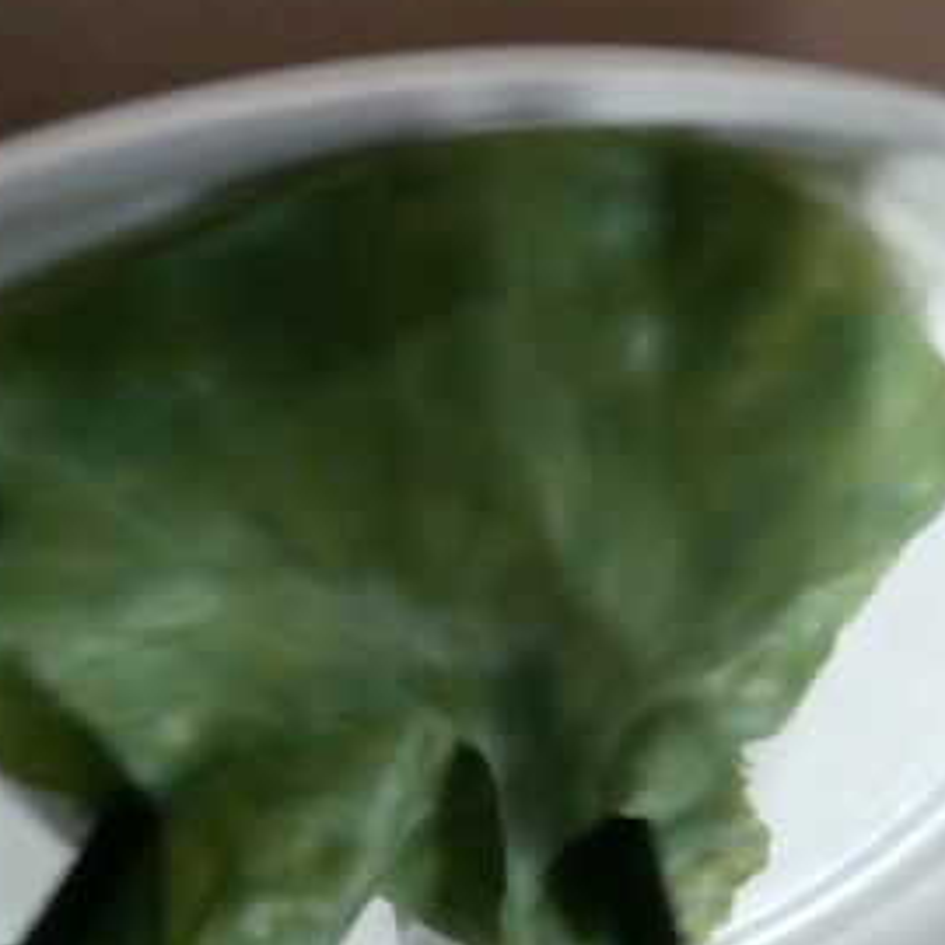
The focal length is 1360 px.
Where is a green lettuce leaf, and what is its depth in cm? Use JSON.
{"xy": [407, 505], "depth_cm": 11.7}
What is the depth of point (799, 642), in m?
0.133
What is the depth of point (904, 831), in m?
0.190
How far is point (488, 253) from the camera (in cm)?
10.7
